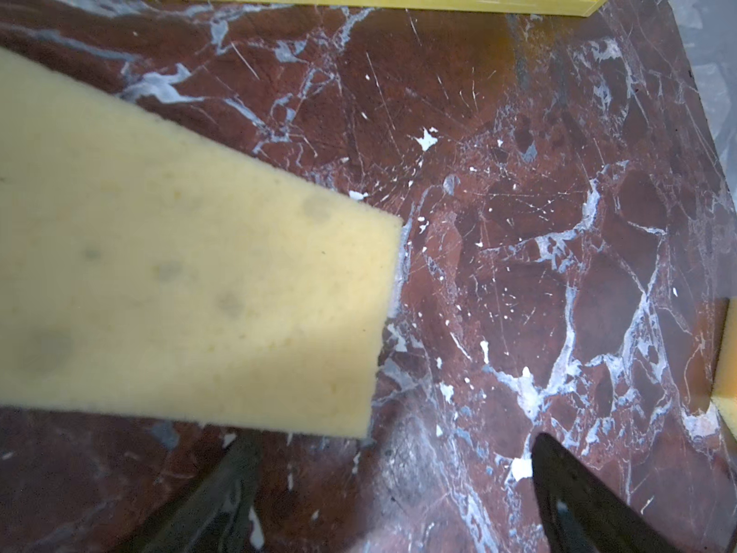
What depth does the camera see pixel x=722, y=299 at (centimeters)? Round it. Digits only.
26
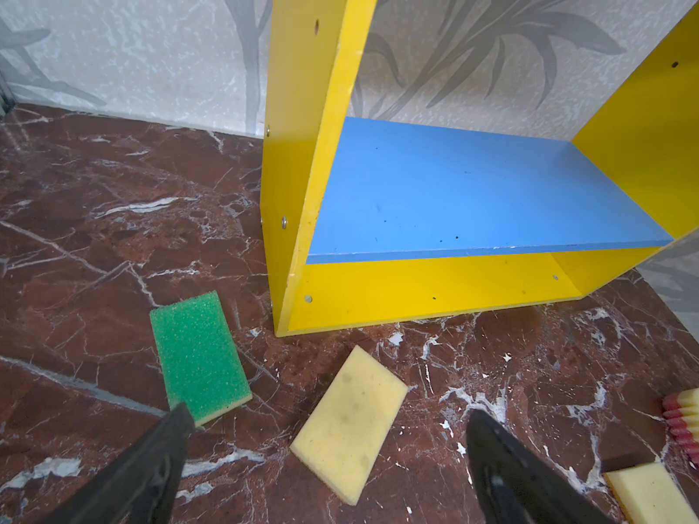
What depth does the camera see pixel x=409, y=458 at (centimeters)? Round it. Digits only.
30
